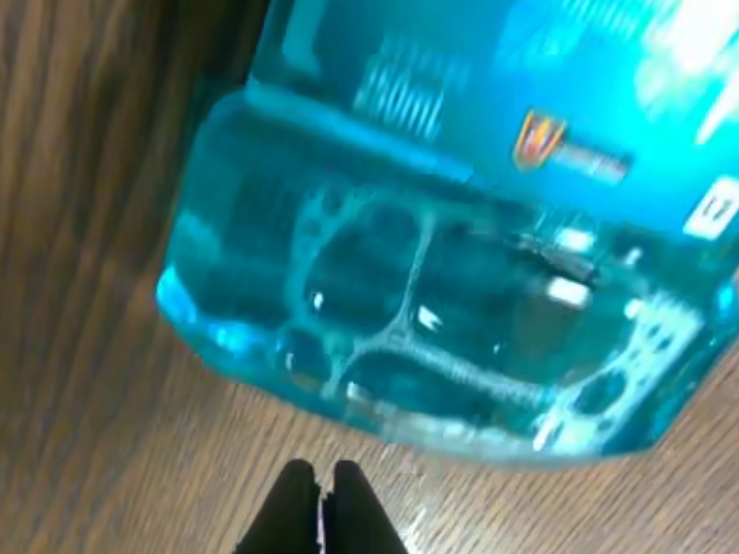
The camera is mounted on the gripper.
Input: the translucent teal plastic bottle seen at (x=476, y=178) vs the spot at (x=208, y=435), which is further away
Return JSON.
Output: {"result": "spot at (x=208, y=435)"}
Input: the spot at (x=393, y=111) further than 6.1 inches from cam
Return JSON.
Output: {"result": false}
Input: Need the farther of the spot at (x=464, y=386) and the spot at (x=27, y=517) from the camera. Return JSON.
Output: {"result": "spot at (x=27, y=517)"}
